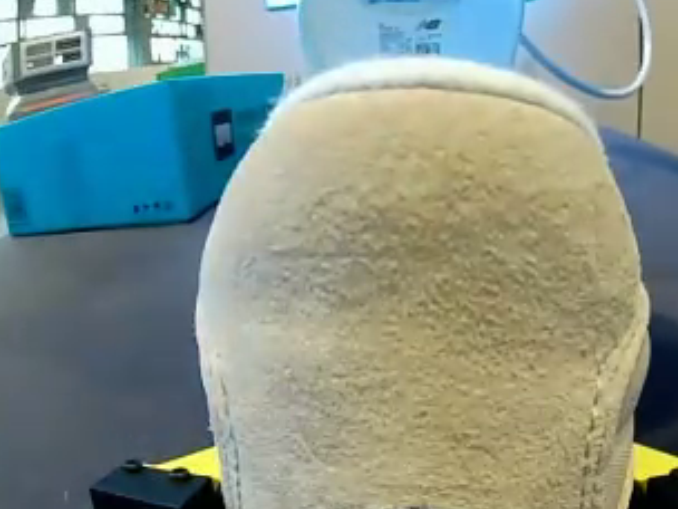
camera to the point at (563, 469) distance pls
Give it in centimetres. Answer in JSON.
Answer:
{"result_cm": 5.4}
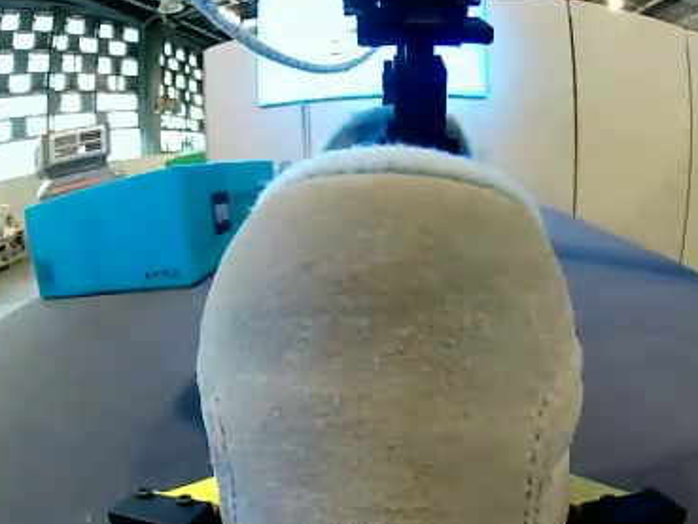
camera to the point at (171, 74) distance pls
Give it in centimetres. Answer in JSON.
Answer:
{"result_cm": 564.7}
